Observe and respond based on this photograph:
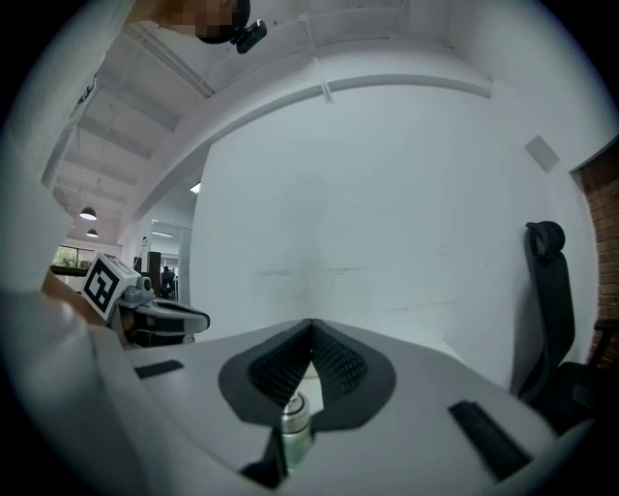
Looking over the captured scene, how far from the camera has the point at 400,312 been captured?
444 mm

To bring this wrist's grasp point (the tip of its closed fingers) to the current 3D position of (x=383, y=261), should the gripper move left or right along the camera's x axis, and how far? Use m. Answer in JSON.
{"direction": "right", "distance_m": 0.264}

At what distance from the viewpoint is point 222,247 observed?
0.741 meters

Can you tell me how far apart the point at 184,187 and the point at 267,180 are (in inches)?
136.98

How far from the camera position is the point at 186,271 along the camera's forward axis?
346.5 cm

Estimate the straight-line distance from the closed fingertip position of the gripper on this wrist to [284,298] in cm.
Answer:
51.4

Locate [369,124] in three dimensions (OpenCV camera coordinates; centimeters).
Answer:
(29.5, -62.2, 58.1)

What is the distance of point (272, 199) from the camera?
68.0 cm

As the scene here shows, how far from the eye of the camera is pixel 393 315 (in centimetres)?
45.1

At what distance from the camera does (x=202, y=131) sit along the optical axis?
1060 millimetres

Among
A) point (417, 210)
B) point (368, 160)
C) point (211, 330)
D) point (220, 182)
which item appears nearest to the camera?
point (417, 210)

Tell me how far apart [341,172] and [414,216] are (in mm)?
346

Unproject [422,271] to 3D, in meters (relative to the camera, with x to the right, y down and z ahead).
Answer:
(0.391, 0.085, 0.442)

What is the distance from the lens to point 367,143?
0.572 metres

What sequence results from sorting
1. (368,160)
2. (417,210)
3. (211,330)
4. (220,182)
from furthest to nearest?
(220,182) → (211,330) → (368,160) → (417,210)

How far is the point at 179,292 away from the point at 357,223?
490.6 centimetres

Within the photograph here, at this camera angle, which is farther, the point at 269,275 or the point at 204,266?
the point at 204,266

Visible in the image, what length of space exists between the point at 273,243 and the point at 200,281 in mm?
586

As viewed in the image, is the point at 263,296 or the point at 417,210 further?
the point at 263,296

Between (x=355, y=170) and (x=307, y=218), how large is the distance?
29.3 centimetres

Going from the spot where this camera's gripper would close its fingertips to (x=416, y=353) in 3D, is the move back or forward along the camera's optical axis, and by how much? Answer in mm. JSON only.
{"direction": "back", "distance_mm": 52}

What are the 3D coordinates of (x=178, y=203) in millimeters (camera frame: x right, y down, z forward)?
(-3308, -1088, 2818)

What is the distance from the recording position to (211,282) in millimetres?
740

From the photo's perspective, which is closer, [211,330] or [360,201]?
[360,201]

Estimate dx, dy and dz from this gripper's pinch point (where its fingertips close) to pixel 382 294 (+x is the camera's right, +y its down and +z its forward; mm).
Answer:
(258, 111, 369)

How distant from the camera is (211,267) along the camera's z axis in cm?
75.5

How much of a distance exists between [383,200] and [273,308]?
63.4cm
